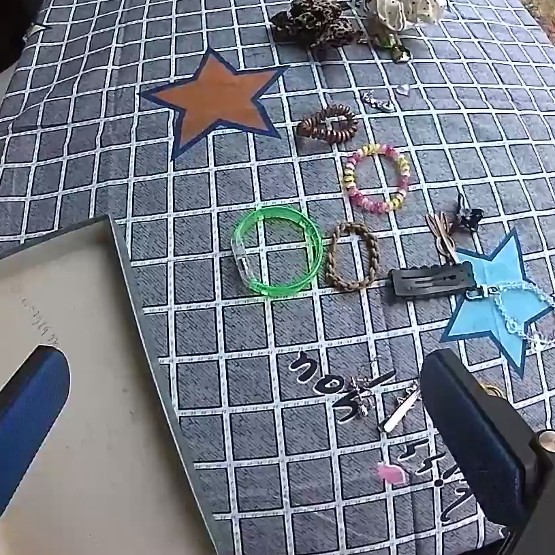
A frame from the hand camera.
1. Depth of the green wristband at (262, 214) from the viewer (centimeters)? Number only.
36.9
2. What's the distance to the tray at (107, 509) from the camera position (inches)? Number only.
10.5
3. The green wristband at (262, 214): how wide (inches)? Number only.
3.0
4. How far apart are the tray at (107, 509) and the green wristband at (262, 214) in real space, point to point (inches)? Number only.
11.2
